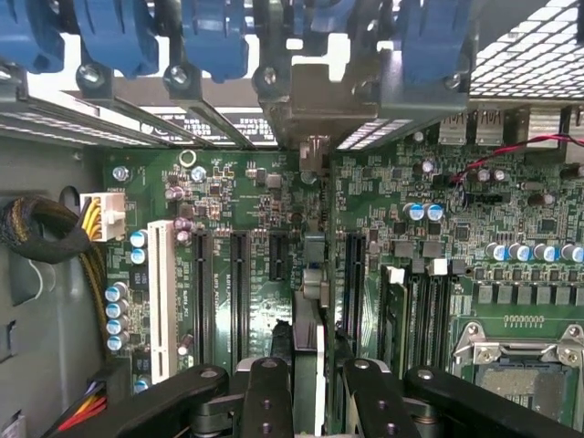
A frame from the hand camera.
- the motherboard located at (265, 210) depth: 19.2 cm
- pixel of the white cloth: not visible
